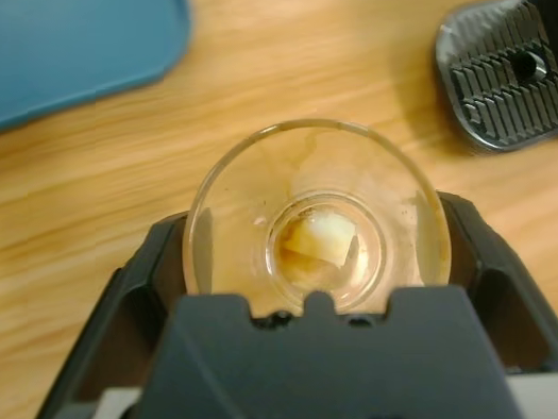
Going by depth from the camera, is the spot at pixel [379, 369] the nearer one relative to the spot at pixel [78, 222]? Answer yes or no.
Yes
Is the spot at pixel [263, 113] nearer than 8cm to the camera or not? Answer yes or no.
No
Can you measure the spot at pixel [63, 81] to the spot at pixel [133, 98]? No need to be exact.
3cm
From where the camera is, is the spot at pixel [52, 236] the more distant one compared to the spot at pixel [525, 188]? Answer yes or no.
No
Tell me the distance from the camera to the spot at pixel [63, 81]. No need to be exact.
17cm
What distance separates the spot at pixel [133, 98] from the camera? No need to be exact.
17cm
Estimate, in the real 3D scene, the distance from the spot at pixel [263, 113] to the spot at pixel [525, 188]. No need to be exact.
17cm
